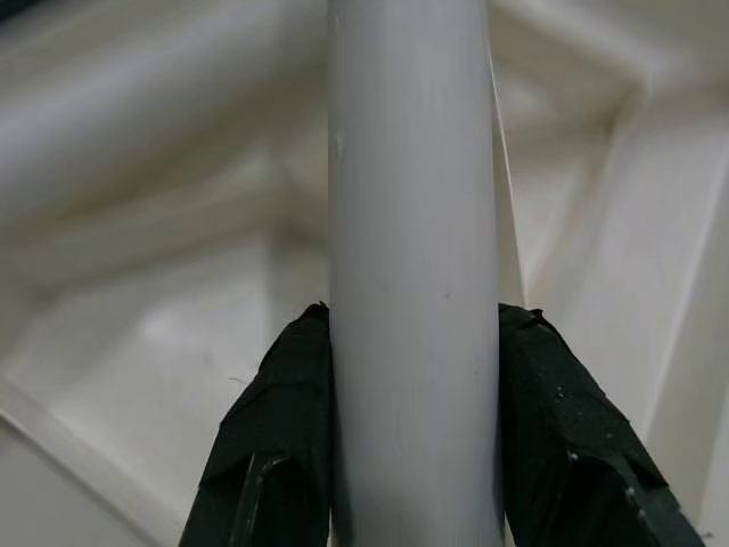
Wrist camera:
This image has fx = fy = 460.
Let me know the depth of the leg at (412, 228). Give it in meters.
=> 0.072 meters.
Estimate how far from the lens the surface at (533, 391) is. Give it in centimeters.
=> 6.6 centimeters.
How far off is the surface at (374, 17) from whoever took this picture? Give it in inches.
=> 2.9 inches.
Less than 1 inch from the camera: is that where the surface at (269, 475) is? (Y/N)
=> N.
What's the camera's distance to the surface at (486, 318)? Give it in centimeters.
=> 7.3 centimeters.
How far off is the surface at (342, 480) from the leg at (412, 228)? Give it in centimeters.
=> 4.0 centimeters.
